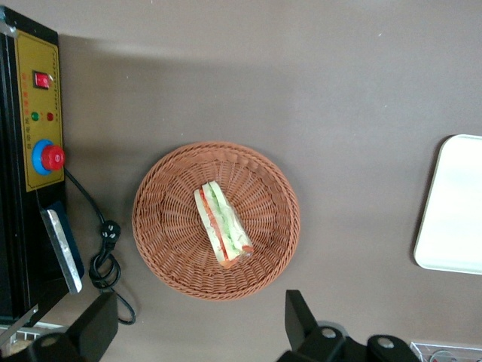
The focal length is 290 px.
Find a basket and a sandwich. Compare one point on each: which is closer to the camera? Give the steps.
Basket: at (162, 199), depth: about 55.1 cm
Sandwich: at (222, 223), depth: about 47.8 cm
Comparison: 47.8 < 55.1
Closer: sandwich
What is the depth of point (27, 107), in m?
0.429
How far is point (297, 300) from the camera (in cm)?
13.3
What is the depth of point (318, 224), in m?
0.571
